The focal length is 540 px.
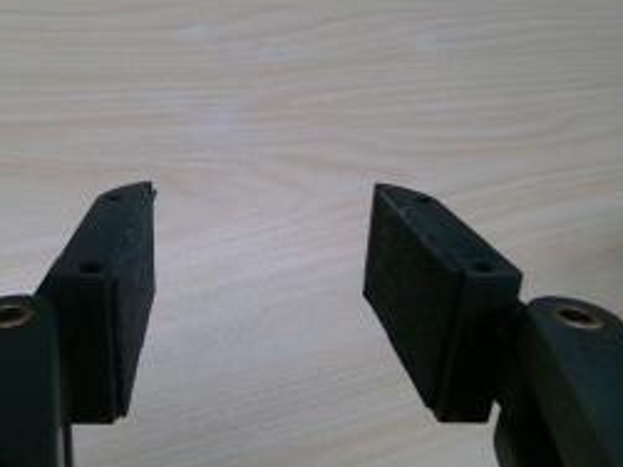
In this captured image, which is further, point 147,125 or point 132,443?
point 147,125

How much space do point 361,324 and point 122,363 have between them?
0.466 feet

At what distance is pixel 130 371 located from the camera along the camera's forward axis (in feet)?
0.280

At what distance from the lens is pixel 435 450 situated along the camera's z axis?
19.6 cm

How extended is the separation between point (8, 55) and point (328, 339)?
19.4 centimetres

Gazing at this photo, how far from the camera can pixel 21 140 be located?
20.8 centimetres

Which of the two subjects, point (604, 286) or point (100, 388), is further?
point (604, 286)

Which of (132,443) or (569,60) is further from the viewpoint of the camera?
(569,60)

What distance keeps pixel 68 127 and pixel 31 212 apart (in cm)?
4.8

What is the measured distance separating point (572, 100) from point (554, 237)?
0.130 m

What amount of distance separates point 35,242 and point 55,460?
0.519ft

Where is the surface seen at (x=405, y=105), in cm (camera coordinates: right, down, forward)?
(5.0, -7.1, 30.9)

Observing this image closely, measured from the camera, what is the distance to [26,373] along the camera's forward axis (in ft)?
0.191

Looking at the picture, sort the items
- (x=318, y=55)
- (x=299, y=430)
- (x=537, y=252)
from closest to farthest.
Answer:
(x=299, y=430)
(x=537, y=252)
(x=318, y=55)

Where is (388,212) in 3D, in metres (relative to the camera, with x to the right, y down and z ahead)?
(0.014, -0.004, 0.109)

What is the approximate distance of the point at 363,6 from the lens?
359 mm

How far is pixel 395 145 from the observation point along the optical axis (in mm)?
285

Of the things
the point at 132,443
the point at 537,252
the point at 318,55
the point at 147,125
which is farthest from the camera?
the point at 318,55

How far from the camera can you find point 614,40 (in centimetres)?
44.4

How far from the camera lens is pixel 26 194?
195 millimetres

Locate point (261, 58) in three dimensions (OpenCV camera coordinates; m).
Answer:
(-0.028, -0.095, 0.292)

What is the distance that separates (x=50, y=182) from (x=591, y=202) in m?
0.273

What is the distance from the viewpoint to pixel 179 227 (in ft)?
0.691
